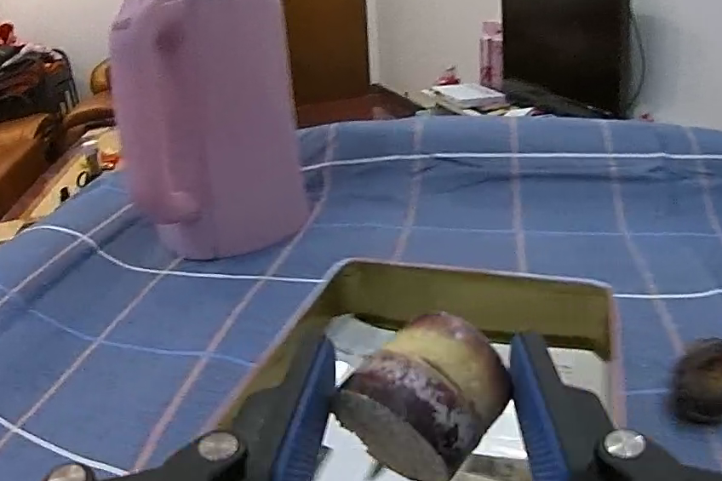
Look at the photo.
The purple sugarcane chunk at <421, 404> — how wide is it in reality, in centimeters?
~3.0 centimeters

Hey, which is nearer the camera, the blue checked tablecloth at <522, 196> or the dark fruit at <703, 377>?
the dark fruit

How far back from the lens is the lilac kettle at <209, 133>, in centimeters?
~35.7 centimeters

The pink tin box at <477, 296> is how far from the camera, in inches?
~11.0 inches

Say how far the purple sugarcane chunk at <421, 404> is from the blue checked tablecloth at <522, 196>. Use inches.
~14.5 inches

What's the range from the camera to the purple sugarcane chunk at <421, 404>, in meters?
~0.098 meters

